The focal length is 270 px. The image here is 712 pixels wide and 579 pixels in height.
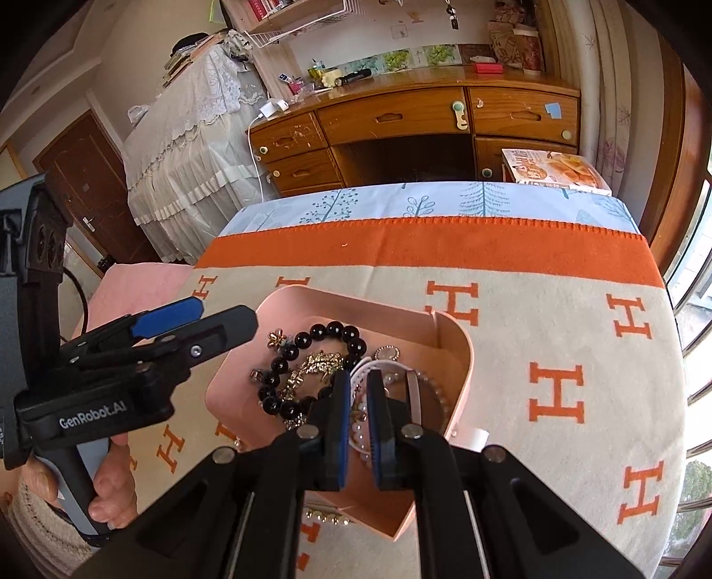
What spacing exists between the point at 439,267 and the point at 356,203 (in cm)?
17.5

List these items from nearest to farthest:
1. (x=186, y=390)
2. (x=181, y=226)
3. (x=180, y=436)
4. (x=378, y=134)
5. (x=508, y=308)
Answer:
(x=508, y=308)
(x=180, y=436)
(x=186, y=390)
(x=378, y=134)
(x=181, y=226)

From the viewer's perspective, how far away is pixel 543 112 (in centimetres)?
46.4

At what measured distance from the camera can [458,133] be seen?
0.65 meters

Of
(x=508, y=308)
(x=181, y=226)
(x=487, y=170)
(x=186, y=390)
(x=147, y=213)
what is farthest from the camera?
(x=147, y=213)

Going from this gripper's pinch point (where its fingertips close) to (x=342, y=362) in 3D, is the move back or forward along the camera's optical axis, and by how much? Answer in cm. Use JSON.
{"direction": "forward", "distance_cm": 7.2}

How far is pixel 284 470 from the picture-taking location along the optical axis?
0.203 feet

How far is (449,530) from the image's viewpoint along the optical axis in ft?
0.14

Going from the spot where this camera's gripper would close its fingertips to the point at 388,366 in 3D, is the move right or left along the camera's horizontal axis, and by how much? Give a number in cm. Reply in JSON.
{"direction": "right", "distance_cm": 2.0}

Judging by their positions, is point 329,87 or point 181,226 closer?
point 329,87

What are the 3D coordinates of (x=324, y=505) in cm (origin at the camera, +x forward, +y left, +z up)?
(15.3, 2.3, -13.9)

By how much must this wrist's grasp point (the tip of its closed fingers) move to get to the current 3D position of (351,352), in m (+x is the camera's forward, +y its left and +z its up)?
(0.078, 0.006, 0.002)

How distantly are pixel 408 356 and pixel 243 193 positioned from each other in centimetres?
116.5

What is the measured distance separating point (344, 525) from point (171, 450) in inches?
8.31

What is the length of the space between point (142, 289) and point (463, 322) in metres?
1.06

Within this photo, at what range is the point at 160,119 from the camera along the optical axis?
972 mm

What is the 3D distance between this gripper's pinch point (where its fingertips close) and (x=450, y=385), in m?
0.08

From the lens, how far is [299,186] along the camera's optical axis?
1056 millimetres

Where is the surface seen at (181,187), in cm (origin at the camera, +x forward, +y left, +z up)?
(113.4, 94.1, 64.1)

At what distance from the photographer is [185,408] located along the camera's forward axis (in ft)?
0.80

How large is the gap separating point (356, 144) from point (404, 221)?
0.83 meters

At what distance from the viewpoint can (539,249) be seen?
8.60 inches

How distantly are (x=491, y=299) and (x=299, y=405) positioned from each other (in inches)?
6.82

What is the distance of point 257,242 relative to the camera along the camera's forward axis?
1.248 ft

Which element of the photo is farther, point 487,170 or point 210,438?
point 487,170

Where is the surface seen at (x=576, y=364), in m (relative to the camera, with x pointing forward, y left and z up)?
(0.151, -0.163, -0.043)

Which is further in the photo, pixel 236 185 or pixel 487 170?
pixel 236 185
